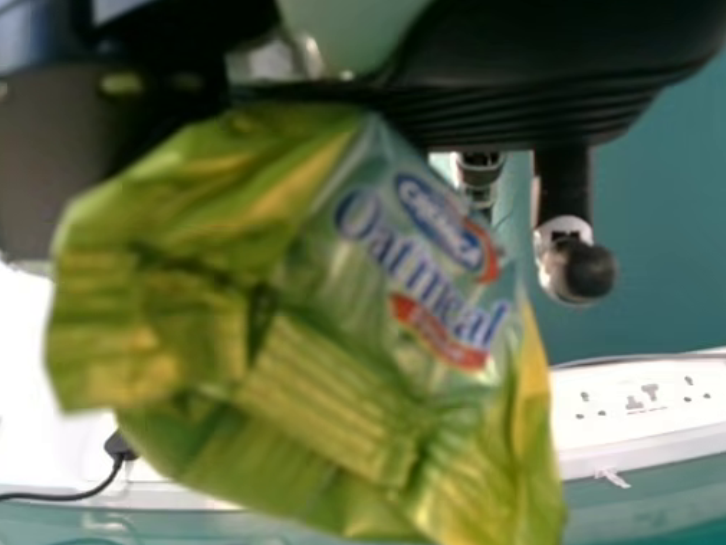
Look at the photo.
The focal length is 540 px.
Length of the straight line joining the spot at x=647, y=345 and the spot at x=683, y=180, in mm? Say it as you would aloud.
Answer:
two hundred thirteen millimetres
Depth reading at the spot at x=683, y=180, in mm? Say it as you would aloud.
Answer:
five hundred ninety-one millimetres
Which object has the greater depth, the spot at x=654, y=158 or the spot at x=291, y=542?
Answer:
the spot at x=654, y=158
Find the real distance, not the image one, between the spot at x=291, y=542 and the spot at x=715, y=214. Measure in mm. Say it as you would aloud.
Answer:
six hundred eight millimetres
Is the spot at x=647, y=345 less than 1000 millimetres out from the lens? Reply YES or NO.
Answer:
YES
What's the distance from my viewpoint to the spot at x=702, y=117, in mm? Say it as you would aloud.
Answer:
five hundred ninety-three millimetres
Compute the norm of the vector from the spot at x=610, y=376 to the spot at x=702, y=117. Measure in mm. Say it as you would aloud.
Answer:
three hundred sixty-two millimetres
